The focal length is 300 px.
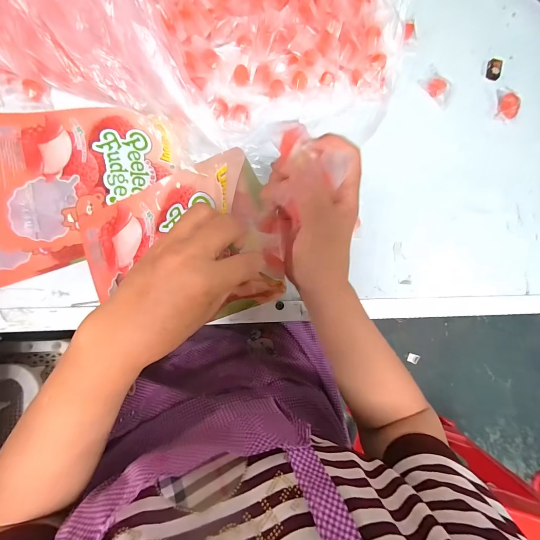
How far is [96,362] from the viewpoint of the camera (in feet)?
0.681

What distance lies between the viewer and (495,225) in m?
0.408

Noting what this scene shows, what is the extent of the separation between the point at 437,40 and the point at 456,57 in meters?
0.036

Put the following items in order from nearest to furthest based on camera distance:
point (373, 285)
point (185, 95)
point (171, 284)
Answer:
point (171, 284) < point (185, 95) < point (373, 285)

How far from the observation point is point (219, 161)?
27.3 centimetres

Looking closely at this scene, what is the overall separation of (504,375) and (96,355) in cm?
135.7

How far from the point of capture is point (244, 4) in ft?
1.192

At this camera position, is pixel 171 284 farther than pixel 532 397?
No

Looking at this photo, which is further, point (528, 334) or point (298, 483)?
point (528, 334)

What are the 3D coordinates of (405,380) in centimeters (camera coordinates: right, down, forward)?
(13.8, 11.3, 30.5)

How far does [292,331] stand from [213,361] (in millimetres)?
118

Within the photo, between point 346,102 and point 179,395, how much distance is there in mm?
422

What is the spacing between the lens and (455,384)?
106.1 cm

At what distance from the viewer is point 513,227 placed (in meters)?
0.410

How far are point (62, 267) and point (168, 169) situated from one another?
16.2 cm

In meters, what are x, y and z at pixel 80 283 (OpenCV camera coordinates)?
(-0.215, 0.015, 0.339)

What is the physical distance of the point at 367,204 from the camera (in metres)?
0.393

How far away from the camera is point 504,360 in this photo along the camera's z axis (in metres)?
1.083

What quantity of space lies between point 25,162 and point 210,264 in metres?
0.294

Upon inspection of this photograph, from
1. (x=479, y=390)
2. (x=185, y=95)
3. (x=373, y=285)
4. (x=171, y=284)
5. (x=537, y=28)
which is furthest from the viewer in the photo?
(x=479, y=390)

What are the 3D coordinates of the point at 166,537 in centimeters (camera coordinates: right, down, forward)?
(-6.7, 17.4, 19.4)

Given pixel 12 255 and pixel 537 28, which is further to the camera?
pixel 537 28

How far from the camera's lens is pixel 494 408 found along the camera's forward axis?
108.7 centimetres
